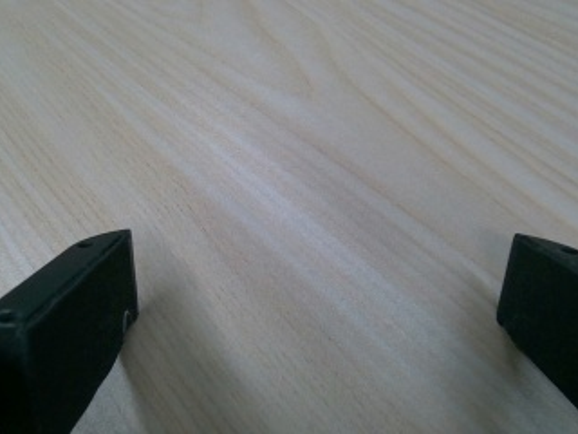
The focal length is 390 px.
Tell me the distance from the camera to pixel [255, 342]. [centimeters]
9.6
What is the depth value of pixel [286, 158]? [centimeters]
12.1
When you look at this picture and think about how far things are from the camera, which would you say is nearer, pixel [73, 73] or pixel [354, 250]?
pixel [354, 250]
